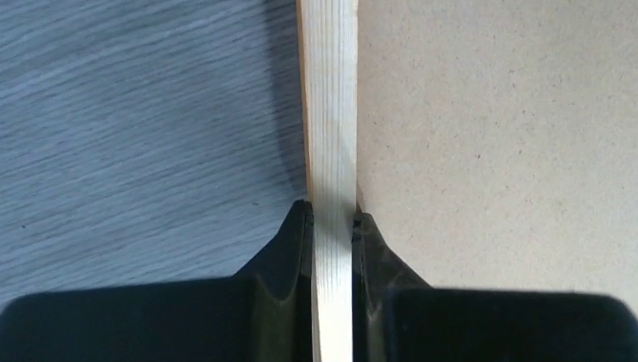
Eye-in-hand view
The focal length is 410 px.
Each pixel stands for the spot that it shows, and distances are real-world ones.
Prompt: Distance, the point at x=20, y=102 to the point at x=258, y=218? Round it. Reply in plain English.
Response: Approximately 8 cm.

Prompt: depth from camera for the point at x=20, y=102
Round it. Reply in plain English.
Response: It's 13 cm away.

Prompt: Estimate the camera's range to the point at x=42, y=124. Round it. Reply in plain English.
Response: About 13 cm.

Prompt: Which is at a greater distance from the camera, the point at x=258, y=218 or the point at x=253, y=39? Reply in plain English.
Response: That would be the point at x=258, y=218.

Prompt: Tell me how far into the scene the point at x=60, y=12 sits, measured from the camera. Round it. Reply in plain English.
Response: That's 11 cm.

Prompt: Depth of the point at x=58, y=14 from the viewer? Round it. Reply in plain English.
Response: It's roughly 11 cm from the lens.

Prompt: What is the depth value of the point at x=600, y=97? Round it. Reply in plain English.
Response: Estimated at 15 cm.

